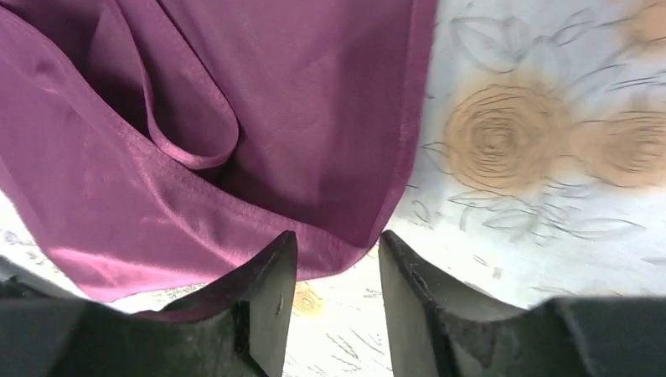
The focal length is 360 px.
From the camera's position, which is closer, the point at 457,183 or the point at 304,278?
the point at 457,183

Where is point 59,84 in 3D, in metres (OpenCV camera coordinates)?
(-0.134, -0.051, 0.179)

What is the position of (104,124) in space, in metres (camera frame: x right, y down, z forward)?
(-0.104, -0.029, 0.166)

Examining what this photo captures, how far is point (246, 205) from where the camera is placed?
171mm

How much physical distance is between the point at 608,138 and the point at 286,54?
120 mm

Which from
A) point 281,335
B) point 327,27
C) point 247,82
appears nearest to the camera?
point 281,335

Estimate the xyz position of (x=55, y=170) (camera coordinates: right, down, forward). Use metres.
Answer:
(-0.161, -0.010, 0.212)

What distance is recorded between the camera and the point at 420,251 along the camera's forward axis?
0.16 metres

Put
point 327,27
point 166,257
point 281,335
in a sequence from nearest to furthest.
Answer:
point 281,335
point 327,27
point 166,257

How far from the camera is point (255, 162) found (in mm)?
176

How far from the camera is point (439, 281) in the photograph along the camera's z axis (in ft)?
0.29

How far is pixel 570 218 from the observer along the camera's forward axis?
0.13 metres

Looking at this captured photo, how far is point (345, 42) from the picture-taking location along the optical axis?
137 millimetres

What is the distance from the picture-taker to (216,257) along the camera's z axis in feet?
0.59

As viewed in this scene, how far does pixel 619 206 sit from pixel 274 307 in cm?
12.0

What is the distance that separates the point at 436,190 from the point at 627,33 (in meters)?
0.08

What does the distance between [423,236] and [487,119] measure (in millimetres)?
58

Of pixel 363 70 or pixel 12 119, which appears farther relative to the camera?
pixel 12 119

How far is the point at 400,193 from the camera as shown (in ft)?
0.50

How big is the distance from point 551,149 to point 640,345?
110 mm

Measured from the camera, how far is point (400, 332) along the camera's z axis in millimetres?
95

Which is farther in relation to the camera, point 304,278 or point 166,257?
point 166,257

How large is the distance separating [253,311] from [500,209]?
106 millimetres
